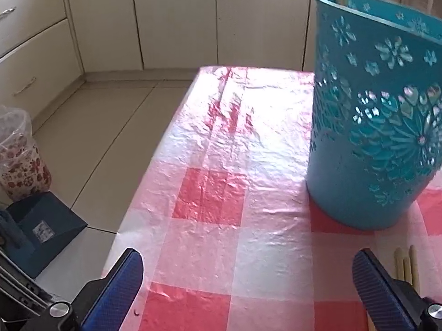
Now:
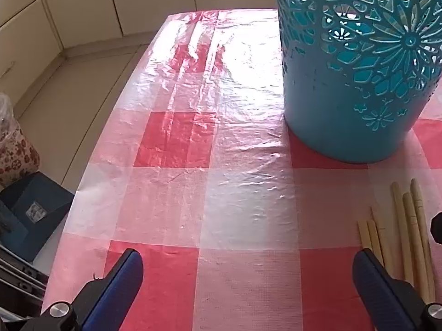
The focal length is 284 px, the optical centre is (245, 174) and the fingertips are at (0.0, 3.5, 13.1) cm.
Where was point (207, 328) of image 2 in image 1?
out of view
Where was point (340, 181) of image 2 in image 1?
[351, 245]
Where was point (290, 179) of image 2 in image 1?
[309, 241]
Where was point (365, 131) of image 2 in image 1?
[376, 205]
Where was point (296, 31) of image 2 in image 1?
[329, 121]
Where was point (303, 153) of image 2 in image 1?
[321, 218]
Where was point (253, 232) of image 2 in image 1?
[276, 285]
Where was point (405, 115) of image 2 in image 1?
[410, 193]
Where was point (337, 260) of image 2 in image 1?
[345, 311]
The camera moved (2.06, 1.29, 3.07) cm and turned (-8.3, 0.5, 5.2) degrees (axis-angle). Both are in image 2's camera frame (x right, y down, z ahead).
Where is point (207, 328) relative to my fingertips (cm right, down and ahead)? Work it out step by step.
In image 1: out of view, so can't triangulate
Depth by eye ≈ 12.5 cm
Right of the camera ≈ -1.9 cm
Down from the camera ≈ 7.7 cm
From the fingertips = (right, down, depth) − fingertips = (-1.9, 7.7, 12.5) − (0.0, 3.5, 13.1) = (-1.9, 4.2, -0.6) cm
Between the fingers? no
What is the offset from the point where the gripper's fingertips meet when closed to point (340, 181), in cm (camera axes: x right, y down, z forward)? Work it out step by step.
In image 1: (351, 245)
Lens distortion: too large to triangulate
Depth by eye ≈ 18.0 cm
Right of the camera ≈ 6.3 cm
Down from the camera ≈ 0.4 cm
From the fingertips = (right, down, depth) − fingertips = (6.3, 0.4, 18.0) − (0.0, 3.5, 13.1) = (6.3, -3.1, 4.9) cm
Between the fingers? no
